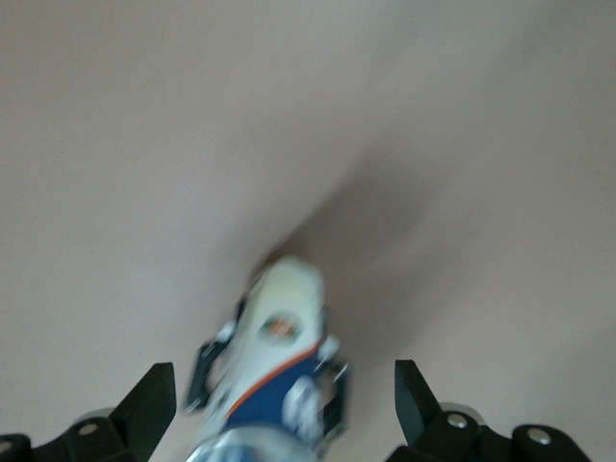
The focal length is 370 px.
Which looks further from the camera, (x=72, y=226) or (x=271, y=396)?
(x=72, y=226)

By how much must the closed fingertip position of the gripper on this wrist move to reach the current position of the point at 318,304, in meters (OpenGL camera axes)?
(0.017, -0.002, -0.156)

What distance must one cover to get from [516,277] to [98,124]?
0.431 meters

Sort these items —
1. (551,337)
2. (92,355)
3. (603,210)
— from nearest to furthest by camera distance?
(603,210)
(551,337)
(92,355)

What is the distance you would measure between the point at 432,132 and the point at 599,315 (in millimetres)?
281

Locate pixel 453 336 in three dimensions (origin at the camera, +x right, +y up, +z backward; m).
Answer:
(0.162, -0.118, -0.419)

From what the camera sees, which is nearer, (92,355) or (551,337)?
(551,337)

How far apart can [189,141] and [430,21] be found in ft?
0.733

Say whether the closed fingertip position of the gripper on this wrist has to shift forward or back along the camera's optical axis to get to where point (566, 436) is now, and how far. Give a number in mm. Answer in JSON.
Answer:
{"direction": "back", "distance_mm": 68}

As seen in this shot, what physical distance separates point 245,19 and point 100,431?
29.2 cm

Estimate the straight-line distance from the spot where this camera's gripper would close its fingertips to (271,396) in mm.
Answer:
69

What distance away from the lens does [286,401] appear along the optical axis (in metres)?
0.220

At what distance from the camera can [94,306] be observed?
0.423m

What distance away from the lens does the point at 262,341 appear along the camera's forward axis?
0.257m

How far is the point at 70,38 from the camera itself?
0.302 m

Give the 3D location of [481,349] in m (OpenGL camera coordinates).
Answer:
(0.197, -0.135, -0.426)

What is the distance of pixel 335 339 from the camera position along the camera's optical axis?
0.428m

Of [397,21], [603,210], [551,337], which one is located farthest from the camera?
[551,337]

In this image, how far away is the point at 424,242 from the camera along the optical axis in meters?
0.369

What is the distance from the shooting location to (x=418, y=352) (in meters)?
0.432

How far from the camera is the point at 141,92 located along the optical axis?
0.319m

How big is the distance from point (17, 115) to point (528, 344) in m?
0.568

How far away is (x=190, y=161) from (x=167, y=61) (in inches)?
3.35

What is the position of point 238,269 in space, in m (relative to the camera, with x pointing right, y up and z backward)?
(-0.076, -0.038, -0.392)

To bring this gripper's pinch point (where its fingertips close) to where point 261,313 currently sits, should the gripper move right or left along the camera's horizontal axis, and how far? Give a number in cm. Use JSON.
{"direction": "left", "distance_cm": 2.7}

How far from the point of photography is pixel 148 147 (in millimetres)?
340

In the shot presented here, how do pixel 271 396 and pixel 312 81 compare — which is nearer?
pixel 271 396
